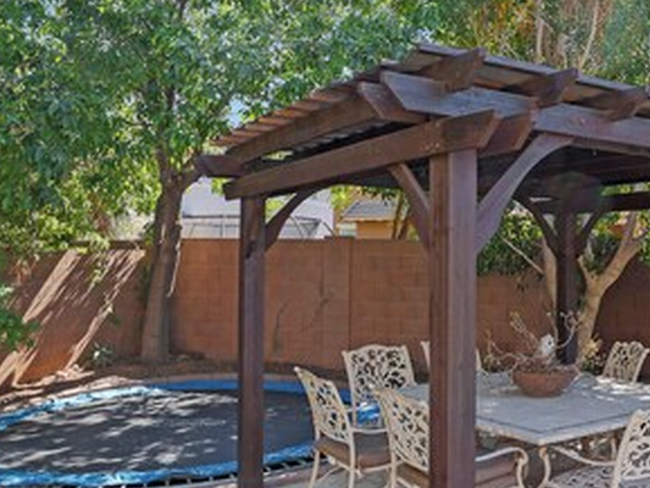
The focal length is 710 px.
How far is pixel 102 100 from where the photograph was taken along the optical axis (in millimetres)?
6949

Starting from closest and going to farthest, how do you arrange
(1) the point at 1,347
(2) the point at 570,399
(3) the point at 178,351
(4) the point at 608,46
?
(2) the point at 570,399, (4) the point at 608,46, (1) the point at 1,347, (3) the point at 178,351

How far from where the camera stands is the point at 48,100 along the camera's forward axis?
6597mm

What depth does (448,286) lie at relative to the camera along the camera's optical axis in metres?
2.97

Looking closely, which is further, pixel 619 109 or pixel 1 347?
pixel 1 347

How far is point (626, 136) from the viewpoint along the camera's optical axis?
3.44 meters

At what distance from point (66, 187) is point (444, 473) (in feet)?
24.2

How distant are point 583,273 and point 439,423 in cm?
553

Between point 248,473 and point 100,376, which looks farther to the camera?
point 100,376

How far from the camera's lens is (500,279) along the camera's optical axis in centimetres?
954

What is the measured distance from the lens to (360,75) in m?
3.15

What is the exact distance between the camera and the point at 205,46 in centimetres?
727

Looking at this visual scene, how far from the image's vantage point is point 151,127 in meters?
8.40

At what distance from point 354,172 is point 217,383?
6.81 meters

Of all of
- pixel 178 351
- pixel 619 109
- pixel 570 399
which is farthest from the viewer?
pixel 178 351

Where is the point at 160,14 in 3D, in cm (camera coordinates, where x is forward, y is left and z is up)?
(743, 152, 219)

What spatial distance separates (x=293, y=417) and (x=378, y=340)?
2.60 metres

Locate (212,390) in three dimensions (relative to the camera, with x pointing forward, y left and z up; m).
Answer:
(9.68, 1.43, -1.95)

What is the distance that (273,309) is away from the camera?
11.2m

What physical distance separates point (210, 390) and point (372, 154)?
6.85m

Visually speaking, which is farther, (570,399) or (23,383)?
(23,383)

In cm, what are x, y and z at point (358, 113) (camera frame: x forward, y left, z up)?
(345, -18, 61)

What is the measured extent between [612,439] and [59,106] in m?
5.25
